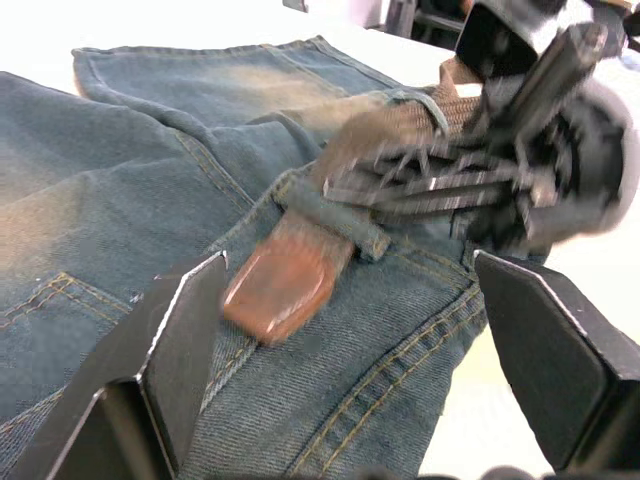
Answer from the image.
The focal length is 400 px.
From where the picture was taken, the point at (x=559, y=408) is about 6.9 centimetres away.
Measured from the camera, the point at (x=197, y=137) is 25.5 centimetres away.
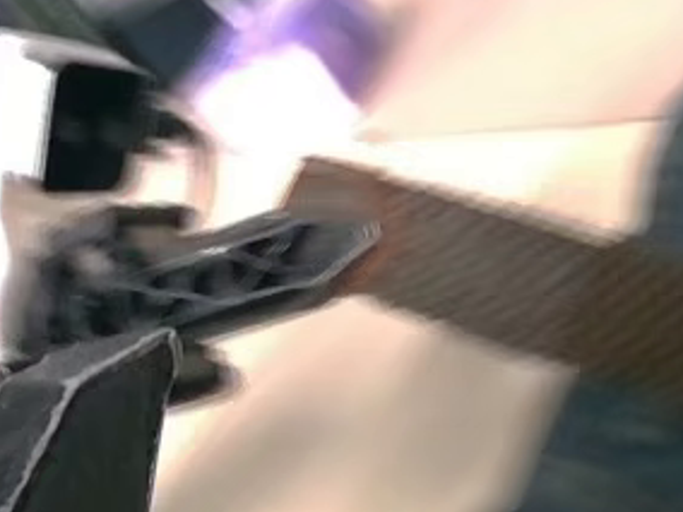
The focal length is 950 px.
From where the picture was taken, the point at (x=566, y=419) is about 30.1 centimetres away.
Measured from the camera, the point at (x=462, y=508) is 31.3 centimetres away.
